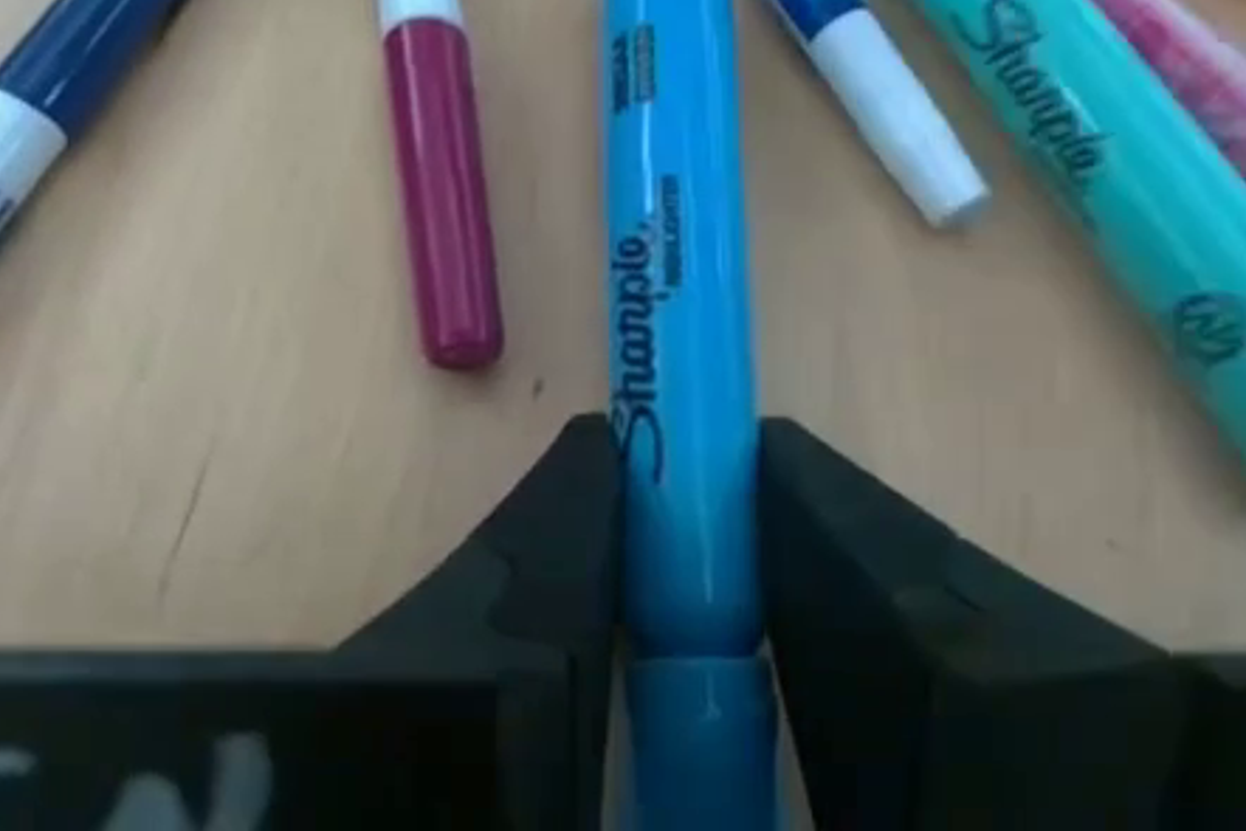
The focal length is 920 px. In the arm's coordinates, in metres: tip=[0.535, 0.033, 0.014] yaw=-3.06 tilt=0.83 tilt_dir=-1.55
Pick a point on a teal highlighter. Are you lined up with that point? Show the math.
Teal highlighter: at (1123, 198)
Spot straight below the gripper: (670, 482)
Offset right in the image ≈ 0.055 m
Offset up in the image ≈ 0.032 m
Image right, in the arm's axes = (cos(yaw), sin(yaw)) = (cos(-3.06), sin(-3.06)) = (-0.997, -0.082)
Image up, in the arm's axes = (-sin(yaw), cos(yaw)) = (0.082, -0.997)
Move = offset right × image right + offset up × image up = 0.055 × (-0.997, -0.082) + 0.032 × (0.082, -0.997) = (-0.052, -0.036) m
New position = tip + move = (0.535, 0.033) + (-0.052, -0.036) = (0.483, -0.003) m
Distance to move = √((-0.052)² + (-0.036)²) = 0.063 m
Lined up (within 0.02 m)? 0.063 ≥ 0.02, so no
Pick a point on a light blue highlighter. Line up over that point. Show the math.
Light blue highlighter: at (683, 280)
Spot straight below the gripper: (670, 482)
Offset right in the image ≈ -0.002 m
Offset up in the image ≈ 0.015 m
Image right, in the arm's axes = (cos(yaw), sin(yaw)) = (cos(-3.06), sin(-3.06)) = (-0.997, -0.082)
Image up, in the arm's axes = (-sin(yaw), cos(yaw)) = (0.082, -0.997)
Move = offset right × image right + offset up × image up = -0.002 × (-0.997, -0.082) + 0.015 × (0.082, -0.997) = (0.003, -0.015) m
New position = tip + move = (0.535, 0.033) + (0.003, -0.015) = (0.538, 0.018) m
Distance to move = √(0.003² + (-0.015)²) = 0.015 m
Lined up already (within 0.02 m)? 0.015 < 0.02, so yes
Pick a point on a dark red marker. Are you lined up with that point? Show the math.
Dark red marker: at (424, 100)
Spot straight below the gripper: (670, 482)
Offset right in the image ≈ -0.032 m
Offset up in the image ≈ 0.044 m
Image right, in the arm's axes = (cos(yaw), sin(yaw)) = (cos(-3.06), sin(-3.06)) = (-0.997, -0.082)
Image up, in the arm's axes = (-sin(yaw), cos(yaw)) = (0.082, -0.997)
Move = offset right × image right + offset up × image up = -0.032 × (-0.997, -0.082) + 0.044 × (0.082, -0.997) = (0.036, -0.041) m
New position = tip + move = (0.535, 0.033) + (0.036, -0.041) = (0.571, -0.008) m
Distance to move = √(0.036² + (-0.041)²) = 0.055 m
Lined up (within 0.02 m)? 0.055 ≥ 0.02, so no
